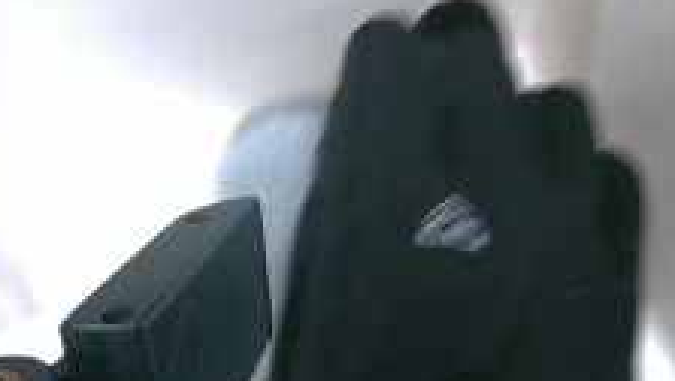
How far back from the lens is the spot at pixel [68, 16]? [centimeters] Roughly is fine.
It's about 22 centimeters away.
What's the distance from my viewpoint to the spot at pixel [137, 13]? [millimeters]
Depth: 228 millimeters.
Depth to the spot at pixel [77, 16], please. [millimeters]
Somewhere near 224 millimeters.
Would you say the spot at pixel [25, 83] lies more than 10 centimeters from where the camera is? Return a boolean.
true
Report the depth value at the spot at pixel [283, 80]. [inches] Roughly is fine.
Somewhere near 10 inches.
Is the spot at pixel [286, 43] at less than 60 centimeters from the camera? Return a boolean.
true
